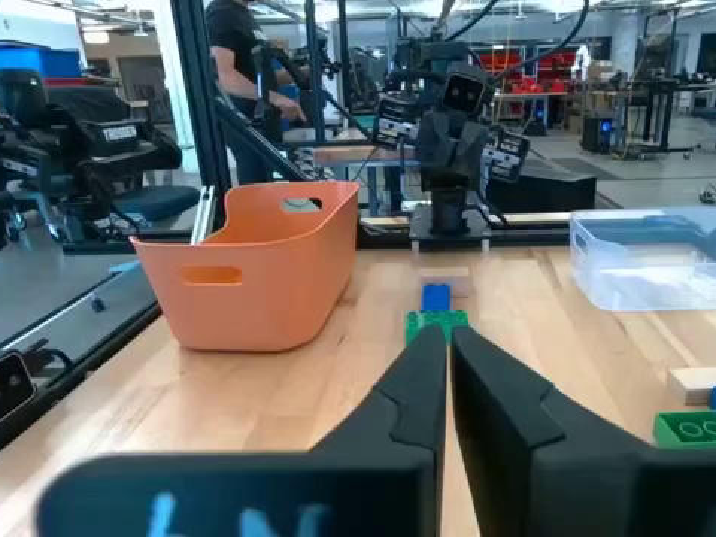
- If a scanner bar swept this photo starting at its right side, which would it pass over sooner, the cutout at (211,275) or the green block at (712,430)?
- The green block.
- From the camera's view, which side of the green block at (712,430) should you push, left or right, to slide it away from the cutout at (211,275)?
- Left.
